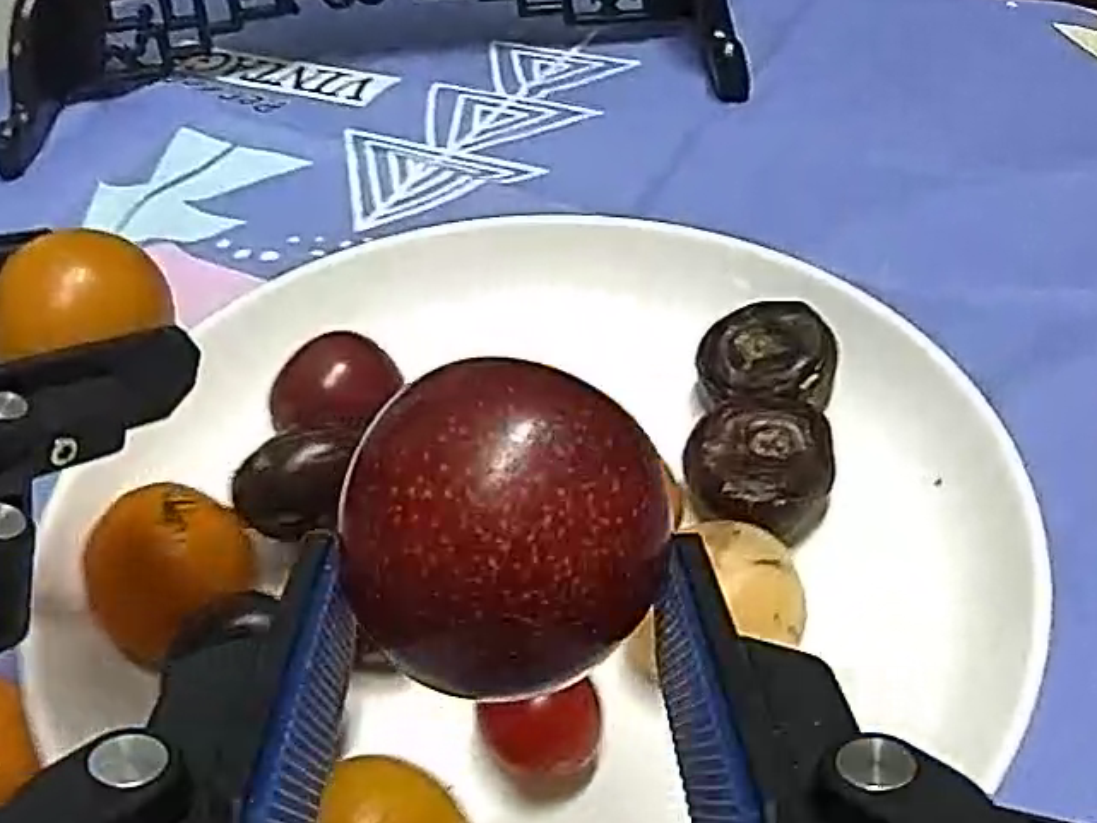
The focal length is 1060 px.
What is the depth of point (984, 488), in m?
0.251
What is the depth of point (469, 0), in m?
0.553
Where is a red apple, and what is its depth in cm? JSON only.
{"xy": [504, 521], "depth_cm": 10.3}
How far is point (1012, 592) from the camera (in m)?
0.220
